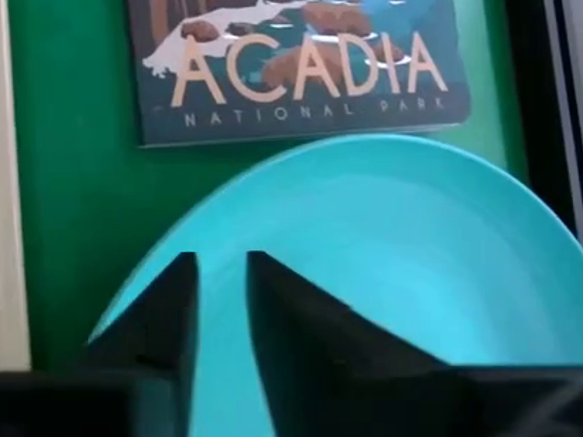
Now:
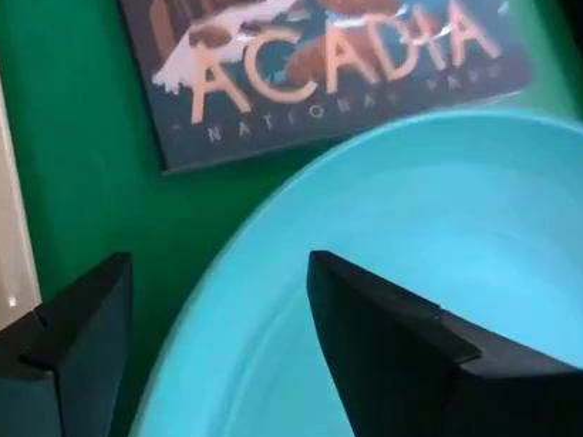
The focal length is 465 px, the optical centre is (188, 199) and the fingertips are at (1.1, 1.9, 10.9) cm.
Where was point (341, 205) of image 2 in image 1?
[286, 198]
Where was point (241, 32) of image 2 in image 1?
[228, 31]
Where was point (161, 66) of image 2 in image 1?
[152, 51]
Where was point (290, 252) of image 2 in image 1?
[232, 235]
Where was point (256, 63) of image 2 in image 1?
[237, 61]
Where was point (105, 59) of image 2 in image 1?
[104, 34]
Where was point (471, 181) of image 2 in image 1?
[399, 194]
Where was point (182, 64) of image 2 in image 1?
[171, 52]
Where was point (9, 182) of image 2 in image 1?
[7, 148]
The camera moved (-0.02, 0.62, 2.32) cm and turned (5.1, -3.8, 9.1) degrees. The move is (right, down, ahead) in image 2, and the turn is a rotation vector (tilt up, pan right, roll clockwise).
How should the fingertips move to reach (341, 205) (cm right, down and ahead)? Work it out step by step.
Match in image 1: (286, 198)
Lens distortion: small, but the parallax is too slight for a reliable depth
Estimated depth ≈ 14.6 cm
Right of the camera = (x - centre x) × depth / focal length = (341 - 188) × 14.6 / 465 = 4.8 cm
Down from the camera = (y - centre y) × depth / focal length = (205 - 199) × 14.6 / 465 = 0.2 cm
From the fingertips = (right, down, depth) - fingertips = (4.8, 0.2, 14.6) - (1.1, 1.9, 10.9) = (3.7, -1.7, 3.7) cm
Between the fingers? no
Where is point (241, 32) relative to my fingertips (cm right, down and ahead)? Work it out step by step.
Match in image 1: (228, 31)
Lens distortion: small
Without the rotation = (228, 31) rotated by (-5.1, 3.8, -9.1) degrees = (234, 69)
Disparity in y = 69 - 32 = 37 px
Pixels from centre = 69 - 199 = -130 px
Depth = (focal length × move down - pixels from centre × move ahead) / disparity = (465 × 0.62 - (-130) × 2.32) / 37 = (288.3 - (-301.6)) / 37 = 589.9 / 37 = 15.9 cm
Right of the camera = (x - centre x) × depth / focal length = (241 - 188) × 15.9 / 465 = 1.8 cm
Down from the camera = (y - centre y) × depth / focal length = (32 - 199) × 15.9 / 465 = -5.7 cm
From the fingertips = (right, down, depth) - fingertips = (1.8, -5.7, 15.9) - (1.1, 1.9, 10.9) = (0.7, -7.6, 5.0) cm
Between the fingers? no
